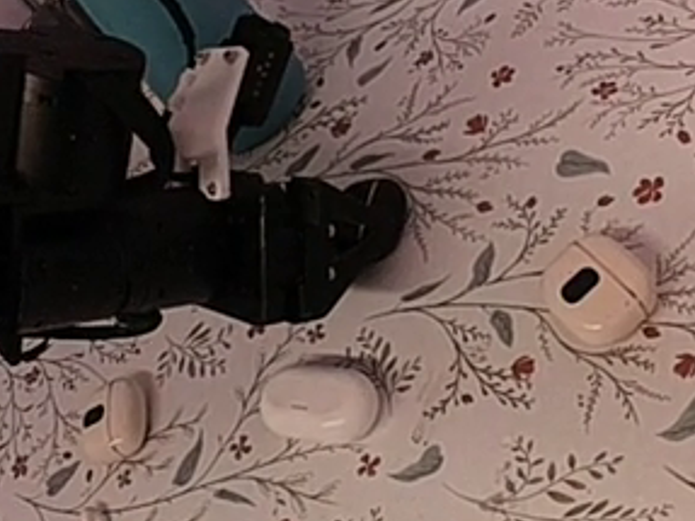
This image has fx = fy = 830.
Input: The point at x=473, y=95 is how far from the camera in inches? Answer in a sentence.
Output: It's 19.8 inches away.
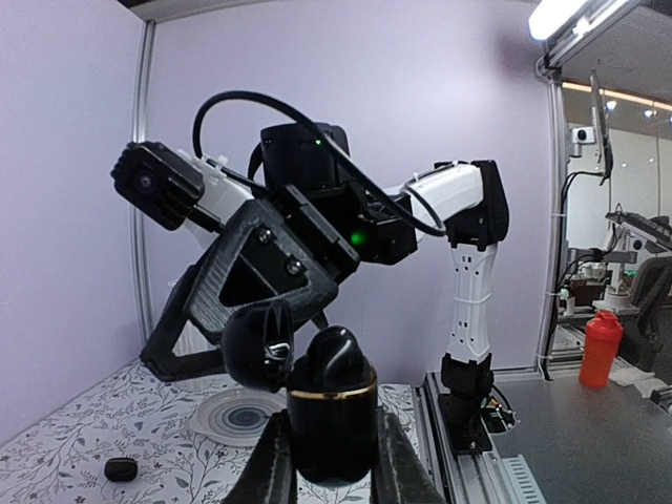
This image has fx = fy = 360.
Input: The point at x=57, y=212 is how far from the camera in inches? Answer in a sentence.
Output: It's 23.0 inches away.
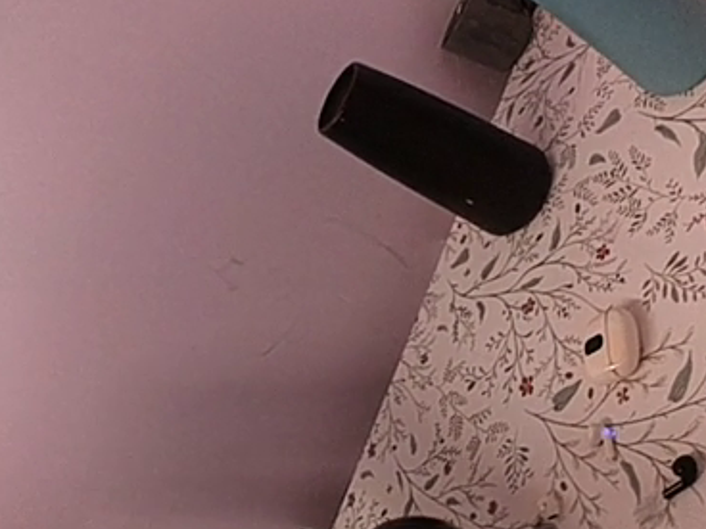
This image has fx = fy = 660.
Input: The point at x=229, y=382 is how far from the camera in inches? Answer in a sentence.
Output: It's 29.4 inches away.
